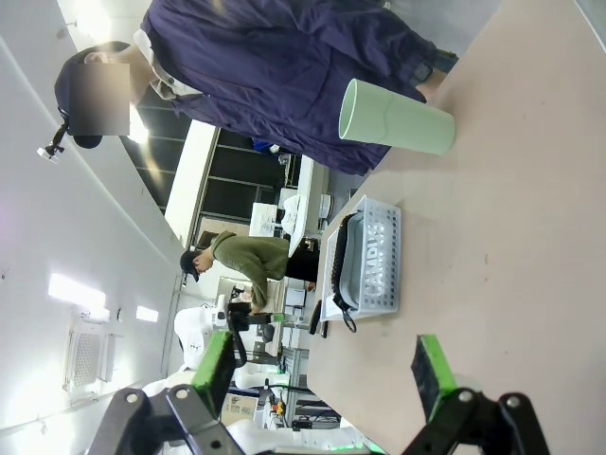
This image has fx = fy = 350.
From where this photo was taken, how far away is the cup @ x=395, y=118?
41 centimetres.

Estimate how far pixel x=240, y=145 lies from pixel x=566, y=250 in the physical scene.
504 centimetres.

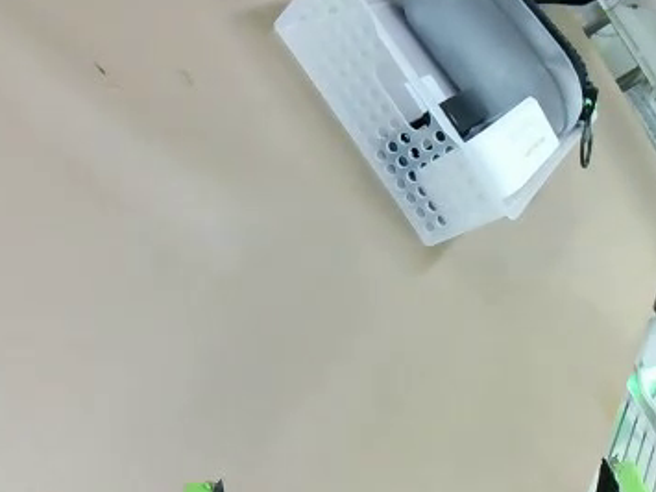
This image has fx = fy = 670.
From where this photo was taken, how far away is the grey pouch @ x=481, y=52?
56 centimetres.

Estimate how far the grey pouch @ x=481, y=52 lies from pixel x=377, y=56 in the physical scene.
18 centimetres.

